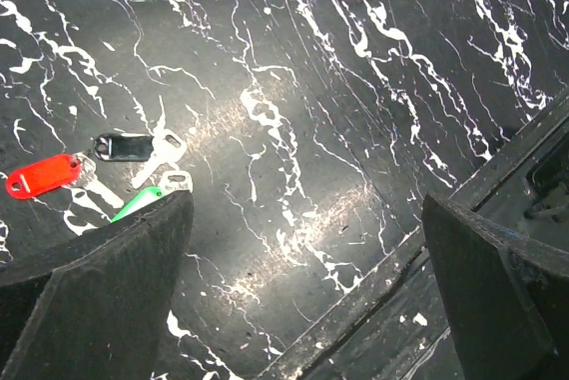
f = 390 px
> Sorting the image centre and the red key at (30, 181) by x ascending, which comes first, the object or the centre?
the object
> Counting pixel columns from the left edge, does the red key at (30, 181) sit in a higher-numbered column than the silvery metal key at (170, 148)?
no
